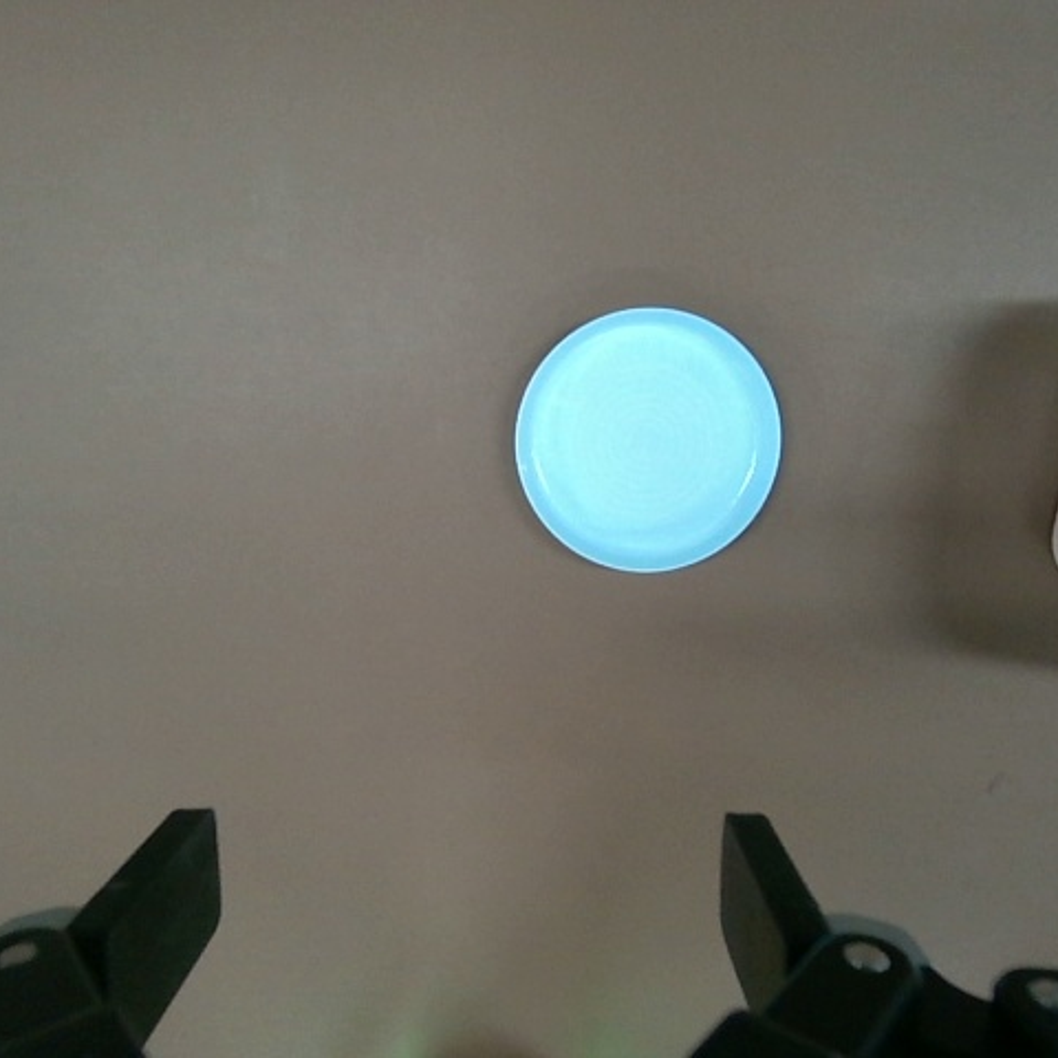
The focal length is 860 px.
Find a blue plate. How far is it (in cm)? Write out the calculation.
Location: (651, 413)
Endpoints: (516, 440), (779, 440)
Apparent span = 779 − 516 = 263 px
Physical span ≈ 18.4 cm
Depth = focal length × physical span / apparent span = 860 × 18.4 / 263 = 60.2 cm
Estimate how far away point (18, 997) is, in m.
0.097
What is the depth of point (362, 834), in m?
0.686
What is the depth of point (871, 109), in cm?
57.2
